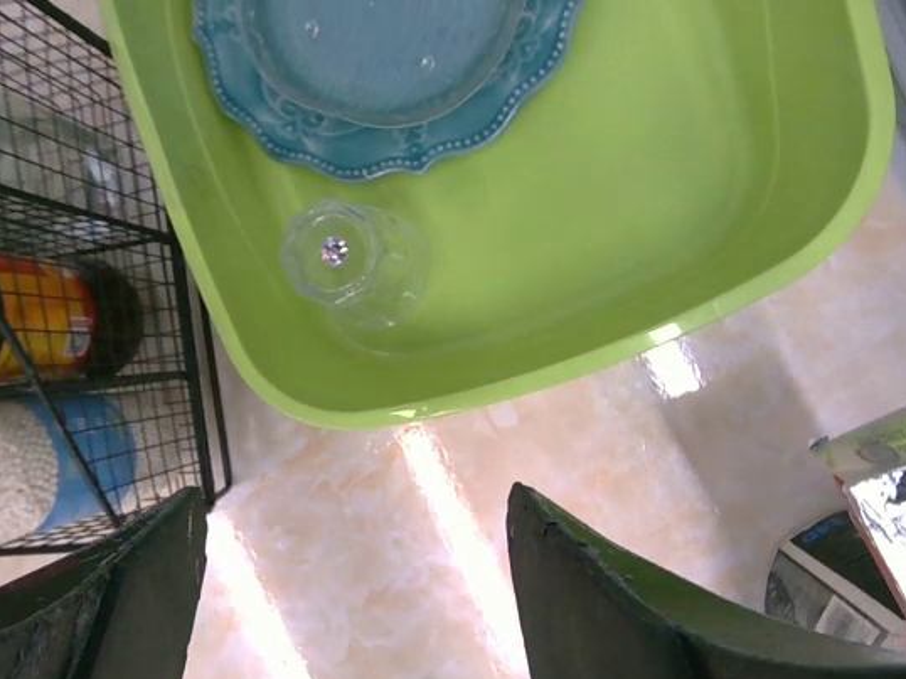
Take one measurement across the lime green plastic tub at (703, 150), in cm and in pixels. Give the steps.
True size ≈ 27.6 cm
Edges: (170, 213), (863, 213)
Apparent size = 863 − 170 = 693 px
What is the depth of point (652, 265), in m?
0.32
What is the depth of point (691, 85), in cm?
31.0
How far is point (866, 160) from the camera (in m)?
0.23
